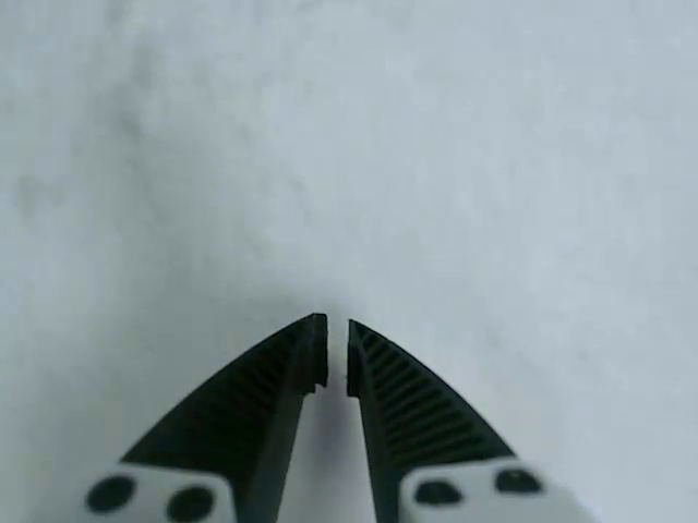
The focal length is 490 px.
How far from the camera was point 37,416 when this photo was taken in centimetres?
16.8

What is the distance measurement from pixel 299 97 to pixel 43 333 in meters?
0.12

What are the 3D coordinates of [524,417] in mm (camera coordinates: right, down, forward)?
(57, 53, 169)

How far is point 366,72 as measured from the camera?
0.17m

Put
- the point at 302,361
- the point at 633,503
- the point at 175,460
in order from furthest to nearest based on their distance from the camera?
1. the point at 633,503
2. the point at 302,361
3. the point at 175,460

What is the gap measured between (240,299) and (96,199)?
61 mm

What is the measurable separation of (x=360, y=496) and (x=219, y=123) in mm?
136

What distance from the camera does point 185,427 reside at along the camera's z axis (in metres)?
0.09

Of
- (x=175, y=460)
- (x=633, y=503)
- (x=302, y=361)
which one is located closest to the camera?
(x=175, y=460)

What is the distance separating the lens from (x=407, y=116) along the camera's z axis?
6.86 inches

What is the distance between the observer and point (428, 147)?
0.17 metres

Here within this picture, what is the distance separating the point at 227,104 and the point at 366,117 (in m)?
0.05

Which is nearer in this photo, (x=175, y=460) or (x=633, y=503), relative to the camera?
(x=175, y=460)

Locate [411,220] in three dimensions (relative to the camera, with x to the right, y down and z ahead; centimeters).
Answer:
(1.9, -1.4, 17.2)

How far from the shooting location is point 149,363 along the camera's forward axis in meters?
0.17

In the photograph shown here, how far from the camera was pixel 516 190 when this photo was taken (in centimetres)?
17.3

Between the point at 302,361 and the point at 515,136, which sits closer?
the point at 302,361

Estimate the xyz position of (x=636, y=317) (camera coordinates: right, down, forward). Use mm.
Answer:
(96, 19, 171)

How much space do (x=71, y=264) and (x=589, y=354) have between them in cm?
18.2

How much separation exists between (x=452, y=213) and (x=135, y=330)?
0.12 m

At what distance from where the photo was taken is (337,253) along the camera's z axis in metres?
0.17

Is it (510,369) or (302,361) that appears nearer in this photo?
(302,361)

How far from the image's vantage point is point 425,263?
0.561 feet
